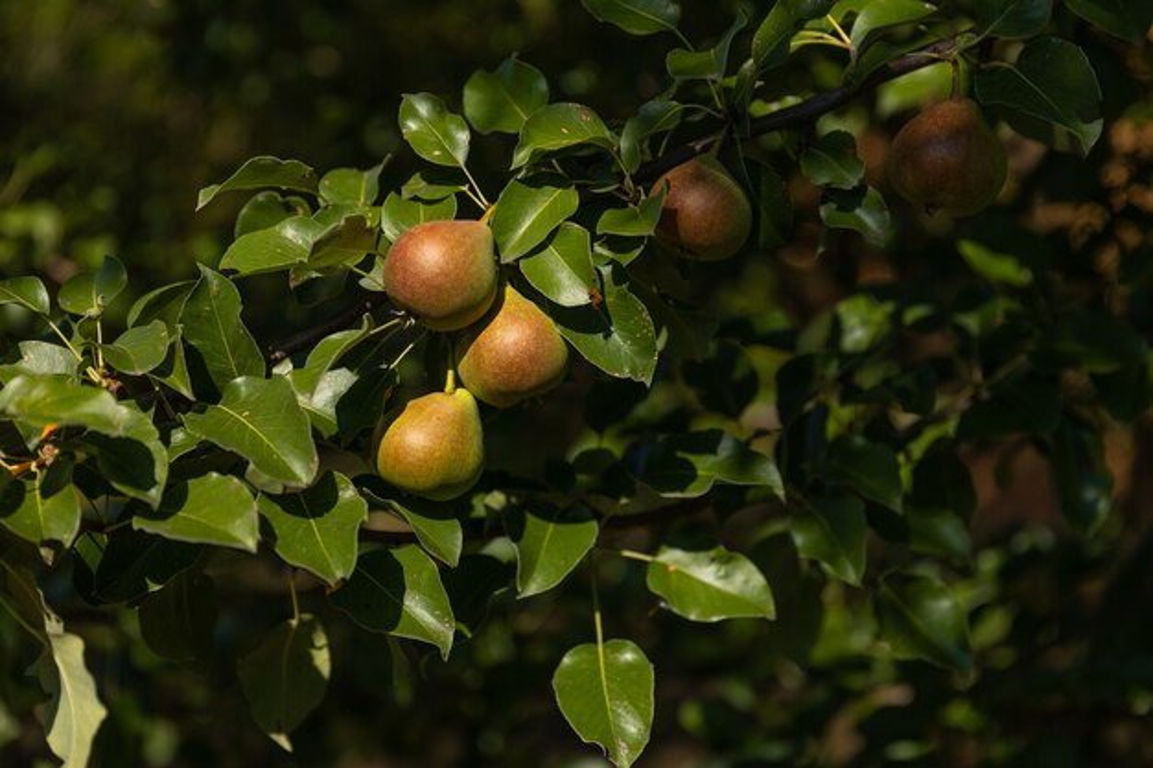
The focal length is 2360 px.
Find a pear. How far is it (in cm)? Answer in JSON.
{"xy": [512, 352], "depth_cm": 111.6}
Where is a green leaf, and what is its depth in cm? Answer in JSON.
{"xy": [706, 465], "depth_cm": 126.1}
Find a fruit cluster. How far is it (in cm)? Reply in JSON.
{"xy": [479, 358], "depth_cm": 112.5}
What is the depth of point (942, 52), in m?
1.204
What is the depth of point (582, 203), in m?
1.190
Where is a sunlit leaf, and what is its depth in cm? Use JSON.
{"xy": [286, 676], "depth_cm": 125.9}
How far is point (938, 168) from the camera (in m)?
1.193
